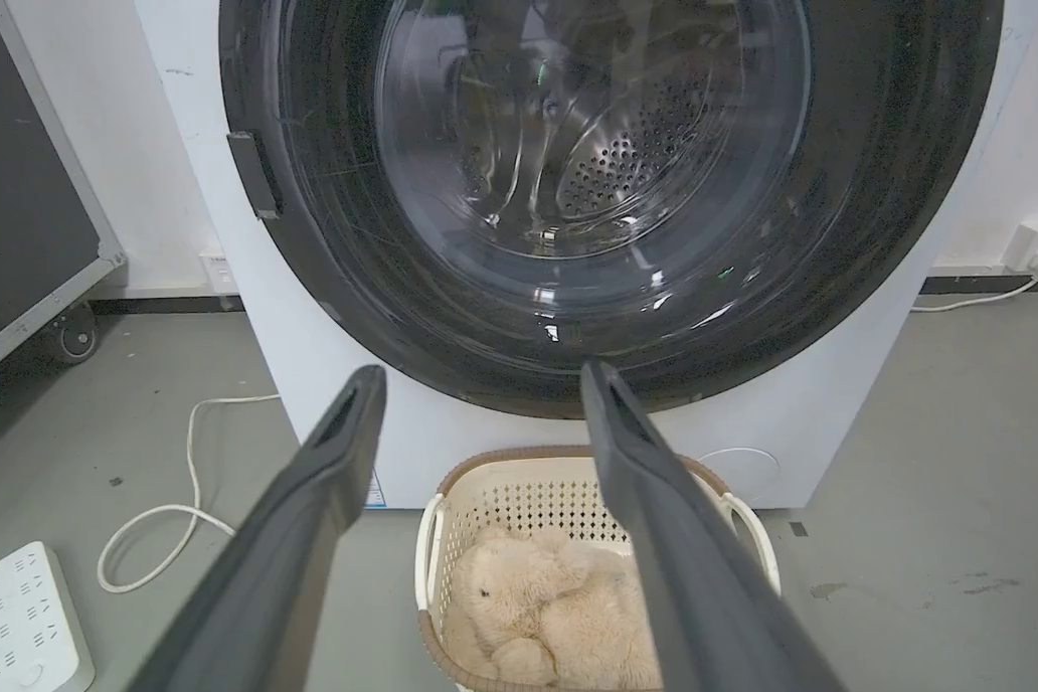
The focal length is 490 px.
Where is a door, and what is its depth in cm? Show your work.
Pixel: (864, 202)
Edges: (254, 209), (936, 209)
Span in the image = 936 - 254 = 682 px
Real span ≈ 48.0 cm
Distance = focal length * real span / span in the image = 490 * 48.0 / 682 = 34.5 cm
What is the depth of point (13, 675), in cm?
49.8
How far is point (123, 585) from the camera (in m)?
0.607
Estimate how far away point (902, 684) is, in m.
0.469
